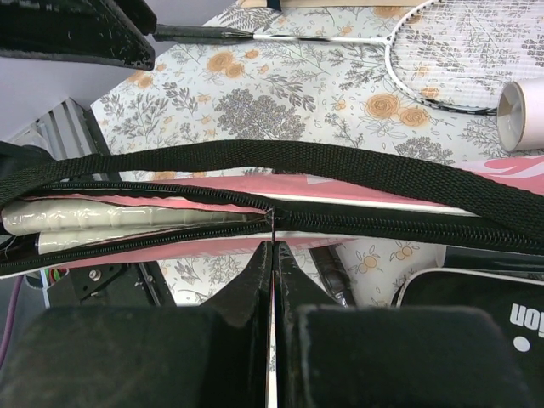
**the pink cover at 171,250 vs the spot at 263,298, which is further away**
pink cover at 171,250

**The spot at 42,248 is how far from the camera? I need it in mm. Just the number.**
177

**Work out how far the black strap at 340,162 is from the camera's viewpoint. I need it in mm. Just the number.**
150

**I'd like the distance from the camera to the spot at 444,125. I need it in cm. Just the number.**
37

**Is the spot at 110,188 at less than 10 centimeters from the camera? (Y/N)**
N

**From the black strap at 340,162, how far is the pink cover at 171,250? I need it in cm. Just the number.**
10

